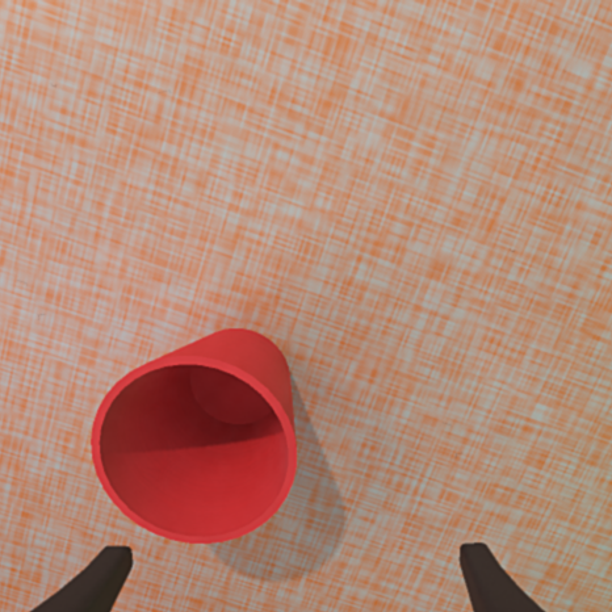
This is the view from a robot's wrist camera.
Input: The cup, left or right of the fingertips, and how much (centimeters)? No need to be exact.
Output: left 5 cm
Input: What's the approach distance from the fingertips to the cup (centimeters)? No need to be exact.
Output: 12 cm
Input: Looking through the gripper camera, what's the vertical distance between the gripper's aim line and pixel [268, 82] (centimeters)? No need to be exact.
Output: up 13 cm
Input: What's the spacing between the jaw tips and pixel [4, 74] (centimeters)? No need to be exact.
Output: 23 cm
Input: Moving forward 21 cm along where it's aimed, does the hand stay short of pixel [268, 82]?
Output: no
